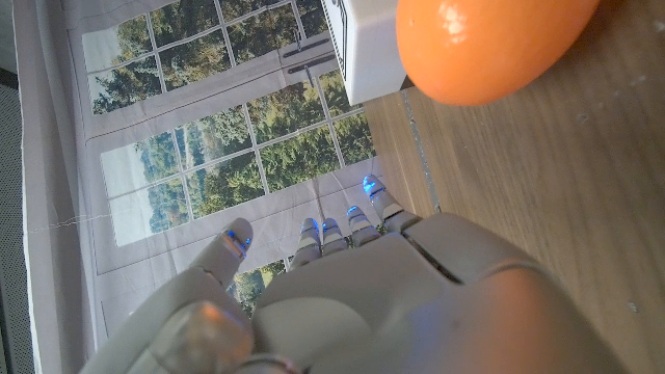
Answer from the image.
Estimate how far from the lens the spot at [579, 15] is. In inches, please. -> The distance from the camera to the spot at [579, 15] is 3.1 in.
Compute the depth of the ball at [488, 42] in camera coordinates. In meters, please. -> The ball at [488, 42] appears at a camera distance of 0.084 m.
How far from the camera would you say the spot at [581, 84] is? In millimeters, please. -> The spot at [581, 84] lies at roughly 106 mm from the camera.
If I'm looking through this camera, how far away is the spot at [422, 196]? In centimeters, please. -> The spot at [422, 196] lies at roughly 33.5 cm from the camera.
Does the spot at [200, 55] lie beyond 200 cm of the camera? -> No
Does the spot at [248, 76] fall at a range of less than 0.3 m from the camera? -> No
